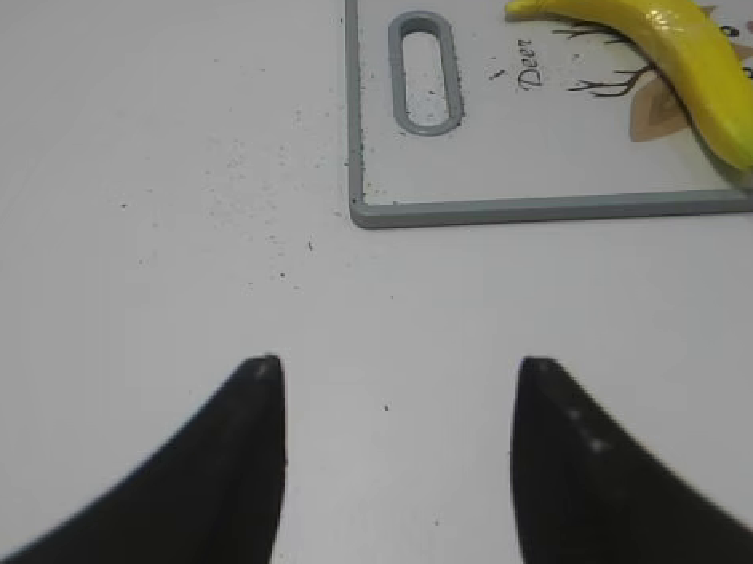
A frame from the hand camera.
Prompt: What lateral correction lines the TCP up with the board located at x=590, y=176 (inches)?
Response: 4.1 right

Prompt: Looking at this photo, what's the depth of the board located at x=590, y=176 (inches)? Just the number.
Response: 16.3

